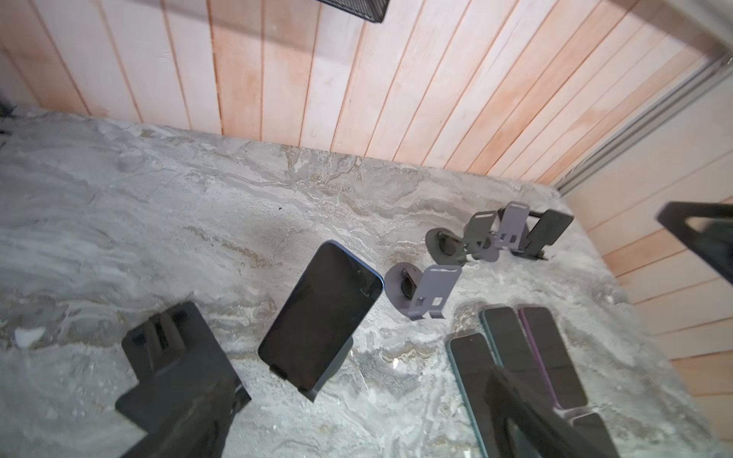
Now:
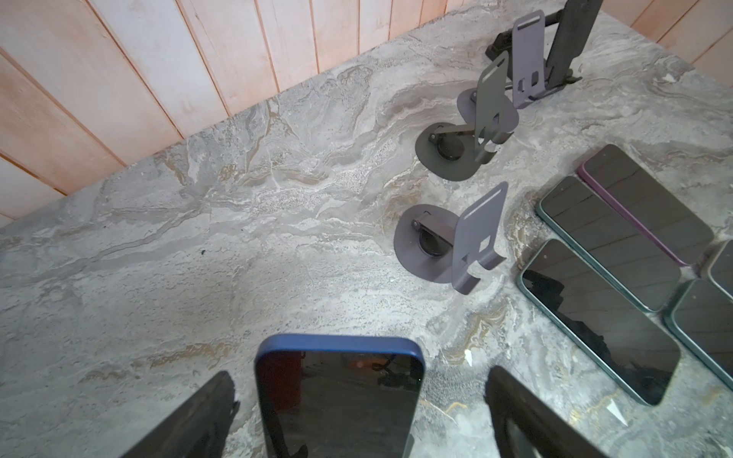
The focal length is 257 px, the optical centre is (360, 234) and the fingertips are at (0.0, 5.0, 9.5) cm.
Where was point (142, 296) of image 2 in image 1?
[237, 208]
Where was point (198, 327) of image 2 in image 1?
[256, 243]
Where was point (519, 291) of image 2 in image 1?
[445, 349]
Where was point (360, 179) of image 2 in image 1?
[386, 229]
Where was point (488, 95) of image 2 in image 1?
[476, 227]
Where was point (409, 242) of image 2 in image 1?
[395, 279]
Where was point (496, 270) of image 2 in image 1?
[438, 327]
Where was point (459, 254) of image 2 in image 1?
[418, 295]
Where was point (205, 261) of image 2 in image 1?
[278, 213]
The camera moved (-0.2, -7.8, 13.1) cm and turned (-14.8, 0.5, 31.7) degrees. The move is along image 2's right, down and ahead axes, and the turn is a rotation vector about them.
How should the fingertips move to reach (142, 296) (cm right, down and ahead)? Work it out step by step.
Match in image 1: (237, 208)
Lens distortion: small, but non-square pixels can throw off triangulation
Depth ≈ 23.1 cm
Right of the camera ≈ -19.6 cm
Down from the camera ≈ 5.3 cm
Offset = (right, down, depth) − fingertips = (-19.6, 5.3, 23.1) − (0.0, 5.0, 9.5) = (-19.6, 0.3, 13.6) cm
Would closing now pinch that exact spot? no
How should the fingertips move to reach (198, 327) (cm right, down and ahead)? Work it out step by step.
Match in image 1: (256, 243)
Lens distortion: small
Without the rotation = (256, 243) rotated by (14.8, -0.5, -31.7) degrees = (256, 234)
Parallax in y = 234 − 327 = -93 px
Pixels from centre = 234 − 234 = 0 px
Depth = (focal length × move down − pixels from centre × move ahead) / parallax = (257 × (-7.8) − 0 × 13.1) / (-93) = (-2004.6 − 0) / (-93) = -2004.6 / (-93) = 21.6 cm
Right of the camera ≈ -13.6 cm
Down from the camera ≈ 7.3 cm
Offset = (right, down, depth) − fingertips = (-13.6, 7.3, 21.6) − (0.0, 5.0, 9.5) = (-13.6, 2.3, 12.1) cm
Would closing now pinch that exact spot? no
